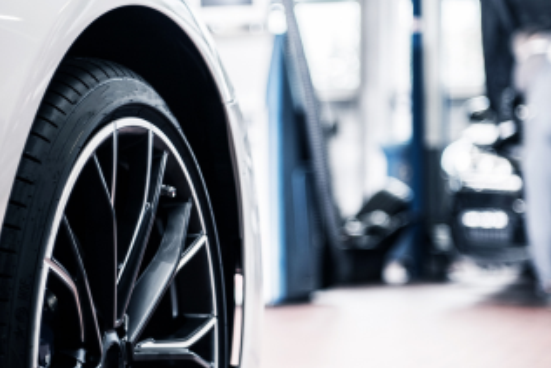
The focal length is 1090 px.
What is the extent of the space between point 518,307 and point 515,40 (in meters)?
1.97

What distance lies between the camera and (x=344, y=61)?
1665 cm

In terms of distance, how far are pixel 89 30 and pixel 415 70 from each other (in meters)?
7.94

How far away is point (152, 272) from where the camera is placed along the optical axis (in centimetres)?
180

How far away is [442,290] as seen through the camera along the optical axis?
863 centimetres

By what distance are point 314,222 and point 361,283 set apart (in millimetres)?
1375

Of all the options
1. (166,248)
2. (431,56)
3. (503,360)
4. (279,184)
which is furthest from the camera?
(431,56)

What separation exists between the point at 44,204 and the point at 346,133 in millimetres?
15132

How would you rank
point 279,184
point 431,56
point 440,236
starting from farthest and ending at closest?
point 431,56, point 440,236, point 279,184

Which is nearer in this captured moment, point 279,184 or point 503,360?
point 503,360

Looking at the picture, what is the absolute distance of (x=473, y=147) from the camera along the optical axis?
770 cm

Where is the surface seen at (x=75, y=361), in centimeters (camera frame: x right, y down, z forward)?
(-29, 26, 158)

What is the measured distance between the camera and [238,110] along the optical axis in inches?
83.8

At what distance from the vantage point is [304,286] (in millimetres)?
7586

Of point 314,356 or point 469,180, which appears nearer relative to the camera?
point 314,356

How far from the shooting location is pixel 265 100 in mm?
7094

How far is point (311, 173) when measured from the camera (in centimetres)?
780

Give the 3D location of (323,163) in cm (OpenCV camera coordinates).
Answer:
(34, -15, 778)

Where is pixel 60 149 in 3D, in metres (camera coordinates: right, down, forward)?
(-0.29, -0.05, 1.44)

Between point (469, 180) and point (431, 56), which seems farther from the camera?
point (431, 56)

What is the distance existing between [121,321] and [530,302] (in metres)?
6.21

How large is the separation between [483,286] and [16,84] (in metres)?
7.98

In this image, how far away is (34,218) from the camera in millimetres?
1378
